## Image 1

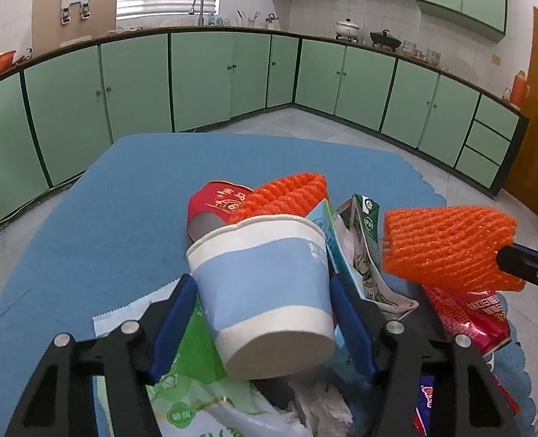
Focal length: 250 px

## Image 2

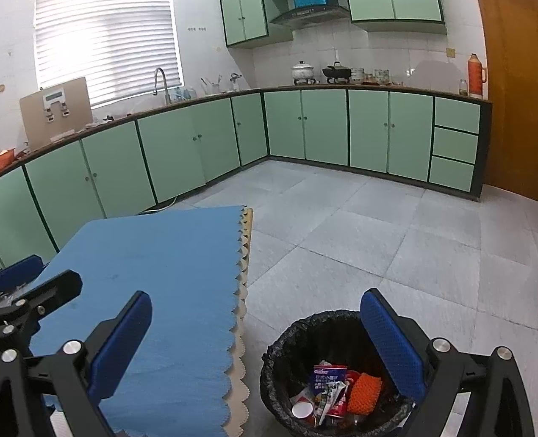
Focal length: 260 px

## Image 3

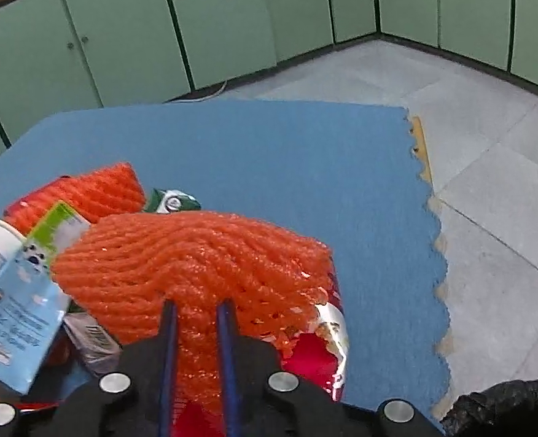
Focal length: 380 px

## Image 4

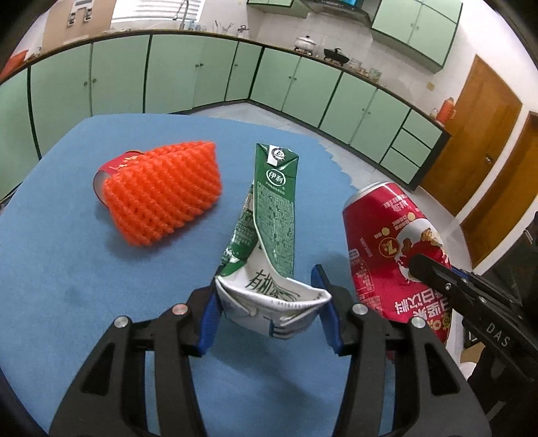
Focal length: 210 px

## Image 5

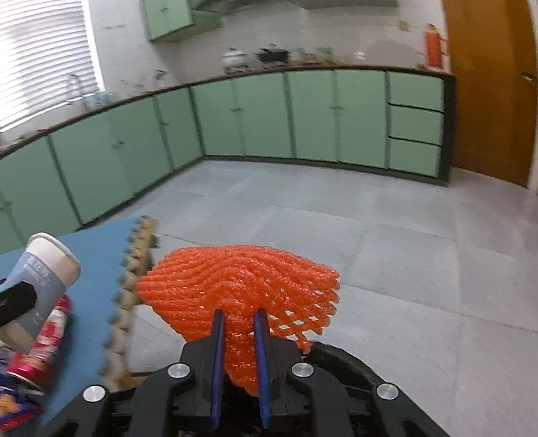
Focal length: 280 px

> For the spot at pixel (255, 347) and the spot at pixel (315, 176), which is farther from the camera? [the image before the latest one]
The spot at pixel (315, 176).
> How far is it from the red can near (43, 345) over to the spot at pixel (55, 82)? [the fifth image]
Approximately 242.2 cm.
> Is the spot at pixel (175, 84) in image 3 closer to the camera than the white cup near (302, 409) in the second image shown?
No.
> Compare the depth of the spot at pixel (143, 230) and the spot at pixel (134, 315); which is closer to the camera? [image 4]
The spot at pixel (134, 315).
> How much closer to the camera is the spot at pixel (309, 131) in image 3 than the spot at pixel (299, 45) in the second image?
210.3 cm.
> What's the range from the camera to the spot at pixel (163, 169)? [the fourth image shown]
Approximately 14.7 cm.
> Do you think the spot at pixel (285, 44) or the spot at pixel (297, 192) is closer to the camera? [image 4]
The spot at pixel (297, 192).
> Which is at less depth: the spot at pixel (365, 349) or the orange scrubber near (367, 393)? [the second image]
The orange scrubber near (367, 393).
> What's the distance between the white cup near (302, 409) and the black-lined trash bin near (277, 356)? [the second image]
Approximately 16.9 cm.
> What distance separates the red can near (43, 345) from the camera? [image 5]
Approximately 20.6 cm.
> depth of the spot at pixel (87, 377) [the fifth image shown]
Approximately 20.7 cm.
